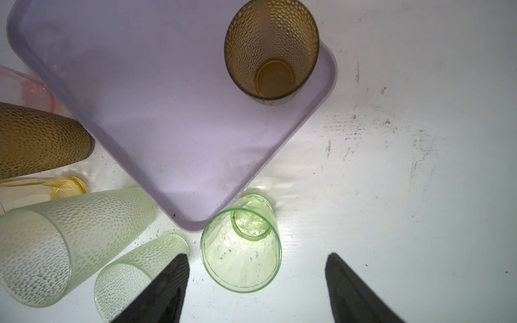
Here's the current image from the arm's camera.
30 cm forward along the gripper axis — would that still leave it short of the dimpled translucent brown tumbler at pixel (271, 42)?
no

if the hand moves 6.7 cm straight ahead, does it still fall short of the taller frosted tumbler at pixel (62, 237)
no

10 cm forward along the gripper axis — would that still leave it short of the lilac tray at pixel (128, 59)?
yes

How far must the arm move sideways so the gripper is aligned with the shorter frosted tumbler at pixel (126, 276) in cm?
12.8 cm to the left

Distance the end effector must still advance to come level with the shorter frosted tumbler at pixel (126, 276) in cm?
about 5.0 cm

How far to the side of the end effector does the lilac tray lie in cm?
16.6 cm to the left

Looking at the image, how far left or right of the fingertips is the taller frosted tumbler at pixel (62, 237) in cm?
14.8 cm to the left

